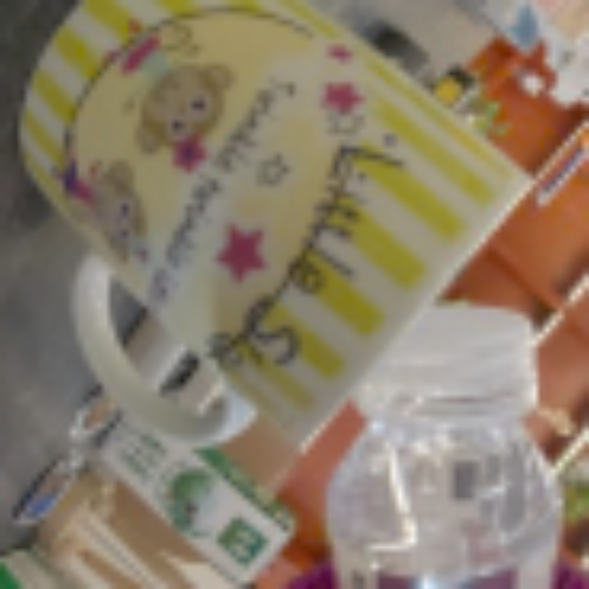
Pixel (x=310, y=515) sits 2.28 metres from the camera.
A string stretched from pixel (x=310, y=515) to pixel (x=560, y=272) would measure 1.46 metres.
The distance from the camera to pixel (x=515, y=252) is 2.08 metres.
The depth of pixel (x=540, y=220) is 2.06 metres.
